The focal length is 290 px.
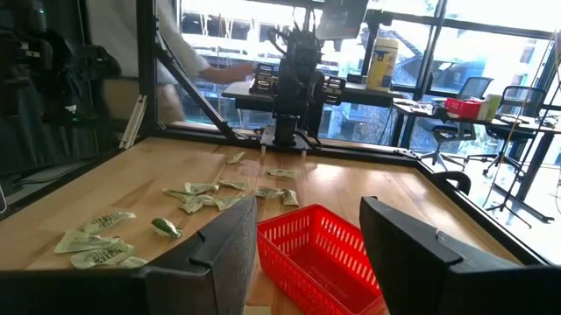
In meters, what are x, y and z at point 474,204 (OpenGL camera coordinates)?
(0.374, -0.091, -0.559)

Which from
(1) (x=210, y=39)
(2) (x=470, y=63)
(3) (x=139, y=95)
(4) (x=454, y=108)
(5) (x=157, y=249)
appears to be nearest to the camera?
(5) (x=157, y=249)

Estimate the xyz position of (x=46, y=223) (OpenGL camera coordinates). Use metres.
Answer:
(-0.312, -0.085, -0.368)

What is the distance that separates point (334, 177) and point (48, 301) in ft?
2.059

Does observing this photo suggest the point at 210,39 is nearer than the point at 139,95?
No

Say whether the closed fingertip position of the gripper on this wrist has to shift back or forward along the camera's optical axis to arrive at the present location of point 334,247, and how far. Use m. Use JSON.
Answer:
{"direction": "forward", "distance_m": 0.261}

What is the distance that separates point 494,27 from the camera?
10.613ft

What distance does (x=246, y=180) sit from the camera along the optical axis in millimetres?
574

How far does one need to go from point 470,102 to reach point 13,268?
277.8 centimetres

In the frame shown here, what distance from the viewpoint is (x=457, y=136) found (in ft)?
10.878

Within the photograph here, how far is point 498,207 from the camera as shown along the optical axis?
2672mm

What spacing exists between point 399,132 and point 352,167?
2.258 metres

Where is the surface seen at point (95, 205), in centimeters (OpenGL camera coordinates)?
(-28.5, -7.0, -42.3)

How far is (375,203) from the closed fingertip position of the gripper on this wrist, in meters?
0.024

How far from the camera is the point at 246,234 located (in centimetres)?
8.6

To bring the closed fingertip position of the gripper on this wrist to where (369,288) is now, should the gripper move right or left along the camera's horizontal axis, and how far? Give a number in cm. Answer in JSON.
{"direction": "right", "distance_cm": 8.8}

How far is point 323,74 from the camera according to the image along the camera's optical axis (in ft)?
1.858

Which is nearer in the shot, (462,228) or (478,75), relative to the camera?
(462,228)

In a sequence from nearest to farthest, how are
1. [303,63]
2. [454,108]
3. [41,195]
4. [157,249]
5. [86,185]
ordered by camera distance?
[157,249]
[41,195]
[86,185]
[303,63]
[454,108]

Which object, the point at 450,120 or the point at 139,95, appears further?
the point at 450,120

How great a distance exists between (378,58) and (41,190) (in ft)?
3.925

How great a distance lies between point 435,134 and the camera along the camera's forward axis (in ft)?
11.144

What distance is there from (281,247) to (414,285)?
0.294m

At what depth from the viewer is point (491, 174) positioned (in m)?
3.325

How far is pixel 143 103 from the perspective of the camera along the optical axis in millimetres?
699

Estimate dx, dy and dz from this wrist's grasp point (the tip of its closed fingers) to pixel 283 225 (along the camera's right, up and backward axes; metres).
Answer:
(-0.013, -0.063, -0.238)

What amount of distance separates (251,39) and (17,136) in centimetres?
217.9
